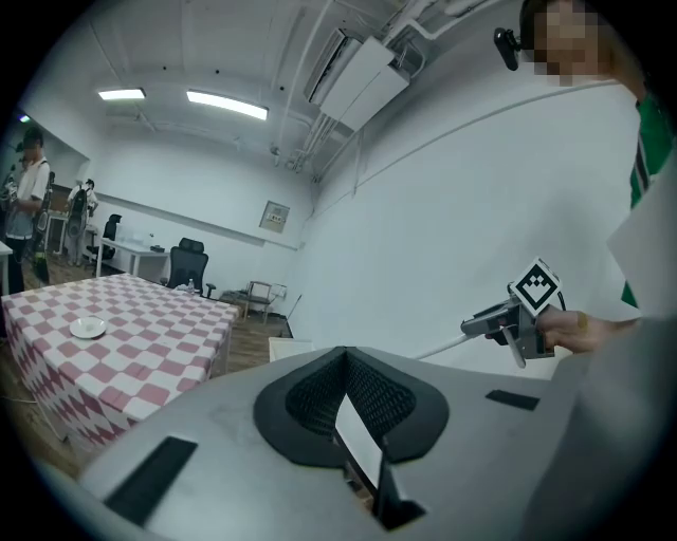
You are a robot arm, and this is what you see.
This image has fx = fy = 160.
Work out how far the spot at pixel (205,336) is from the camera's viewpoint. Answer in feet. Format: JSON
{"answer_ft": 1.8}
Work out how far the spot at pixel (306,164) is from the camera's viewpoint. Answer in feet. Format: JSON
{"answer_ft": 9.1}
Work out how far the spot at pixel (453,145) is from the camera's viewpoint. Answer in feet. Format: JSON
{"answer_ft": 2.1}
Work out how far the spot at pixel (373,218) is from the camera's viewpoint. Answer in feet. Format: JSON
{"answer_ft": 4.0}
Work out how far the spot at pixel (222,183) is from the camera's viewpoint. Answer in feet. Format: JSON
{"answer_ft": 7.7}
